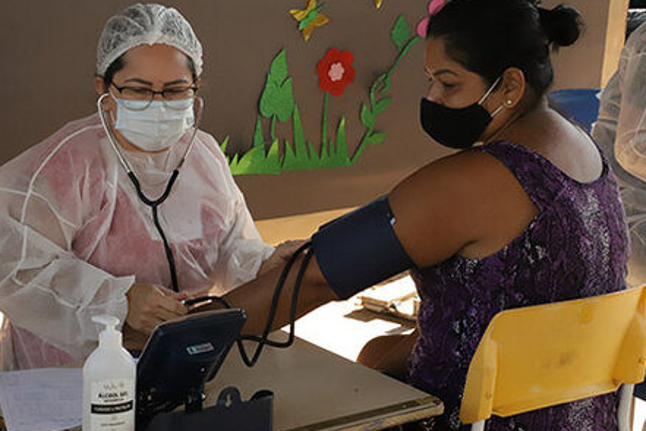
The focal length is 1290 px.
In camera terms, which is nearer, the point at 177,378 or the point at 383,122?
the point at 177,378

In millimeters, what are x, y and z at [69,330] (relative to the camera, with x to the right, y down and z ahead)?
(-515, 234, 2600)

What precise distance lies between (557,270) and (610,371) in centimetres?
25

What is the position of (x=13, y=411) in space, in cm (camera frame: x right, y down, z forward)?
(-50, 32, 208)

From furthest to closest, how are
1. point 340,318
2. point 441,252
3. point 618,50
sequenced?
point 618,50, point 340,318, point 441,252

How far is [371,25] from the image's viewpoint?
18.1ft

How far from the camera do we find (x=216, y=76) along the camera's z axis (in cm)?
506

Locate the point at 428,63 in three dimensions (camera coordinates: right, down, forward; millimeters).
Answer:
(209, -301, 2568)

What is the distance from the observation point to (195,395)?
6.58 feet

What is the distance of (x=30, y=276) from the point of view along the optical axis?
8.44 ft

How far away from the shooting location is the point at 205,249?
285 cm

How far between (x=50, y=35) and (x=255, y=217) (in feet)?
4.01

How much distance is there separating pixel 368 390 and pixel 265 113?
3.03 metres

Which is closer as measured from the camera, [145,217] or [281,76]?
[145,217]

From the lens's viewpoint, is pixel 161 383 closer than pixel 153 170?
Yes

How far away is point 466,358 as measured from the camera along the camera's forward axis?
7.92ft

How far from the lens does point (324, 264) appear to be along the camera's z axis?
7.95 feet

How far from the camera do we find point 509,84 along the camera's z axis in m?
2.50

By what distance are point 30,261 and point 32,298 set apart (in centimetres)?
7

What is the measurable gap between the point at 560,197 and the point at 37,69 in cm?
264

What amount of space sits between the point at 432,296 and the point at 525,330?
0.77 feet

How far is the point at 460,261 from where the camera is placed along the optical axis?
240 centimetres

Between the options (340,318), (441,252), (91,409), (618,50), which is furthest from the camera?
(618,50)
